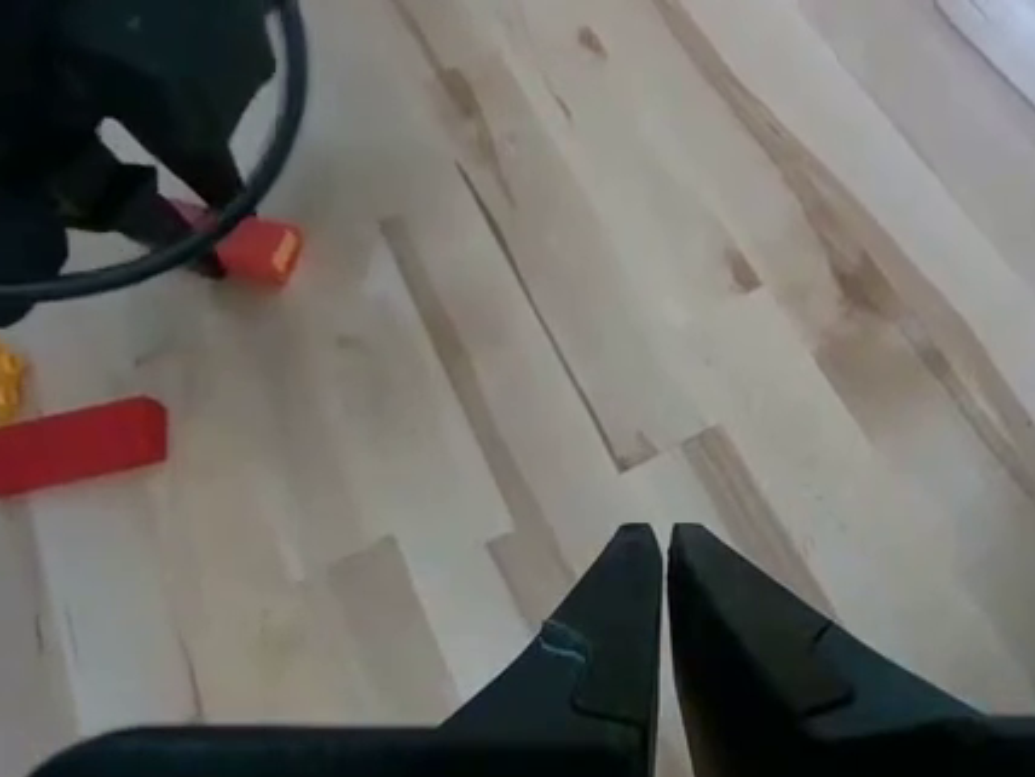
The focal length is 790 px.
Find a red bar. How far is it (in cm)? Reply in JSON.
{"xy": [102, 439], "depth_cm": 31.5}
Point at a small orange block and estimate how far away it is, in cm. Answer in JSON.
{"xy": [262, 245], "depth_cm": 33.7}
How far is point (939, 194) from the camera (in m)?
0.33
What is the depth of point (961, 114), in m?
0.34
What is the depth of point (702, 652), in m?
0.08
